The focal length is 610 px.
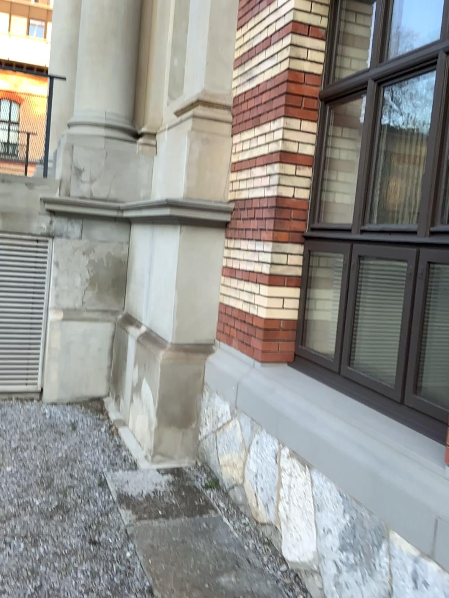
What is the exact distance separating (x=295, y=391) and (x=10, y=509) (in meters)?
1.78

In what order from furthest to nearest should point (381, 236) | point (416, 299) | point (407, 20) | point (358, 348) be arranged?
point (407, 20)
point (358, 348)
point (381, 236)
point (416, 299)

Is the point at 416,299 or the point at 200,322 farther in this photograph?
the point at 200,322

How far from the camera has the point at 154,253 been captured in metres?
4.82

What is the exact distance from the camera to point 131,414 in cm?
489

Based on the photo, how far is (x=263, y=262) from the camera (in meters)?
3.99

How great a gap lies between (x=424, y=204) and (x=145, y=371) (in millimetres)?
2637

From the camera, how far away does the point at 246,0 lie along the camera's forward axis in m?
4.39

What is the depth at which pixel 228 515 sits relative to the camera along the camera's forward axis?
3.64 m

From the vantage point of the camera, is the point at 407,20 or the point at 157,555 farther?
the point at 407,20

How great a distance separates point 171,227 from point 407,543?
9.73 ft

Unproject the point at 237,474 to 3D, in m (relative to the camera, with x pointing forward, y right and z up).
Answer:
(3.79, 0.08, -1.07)

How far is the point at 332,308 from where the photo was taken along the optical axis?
13.2 feet

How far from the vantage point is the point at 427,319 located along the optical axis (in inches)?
112

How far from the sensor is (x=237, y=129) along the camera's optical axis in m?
4.35

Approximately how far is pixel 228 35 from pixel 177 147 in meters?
0.92

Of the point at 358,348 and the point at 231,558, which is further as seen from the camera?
the point at 358,348

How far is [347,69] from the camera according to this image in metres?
3.78

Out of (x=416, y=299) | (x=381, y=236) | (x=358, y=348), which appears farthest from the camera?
(x=358, y=348)

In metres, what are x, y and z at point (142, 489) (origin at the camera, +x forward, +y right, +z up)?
(3.97, -0.52, -1.21)

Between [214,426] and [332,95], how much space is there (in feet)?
7.53

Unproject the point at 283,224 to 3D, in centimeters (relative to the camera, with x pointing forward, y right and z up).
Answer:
(382, 37, 47)

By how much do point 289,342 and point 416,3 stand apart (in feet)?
9.06
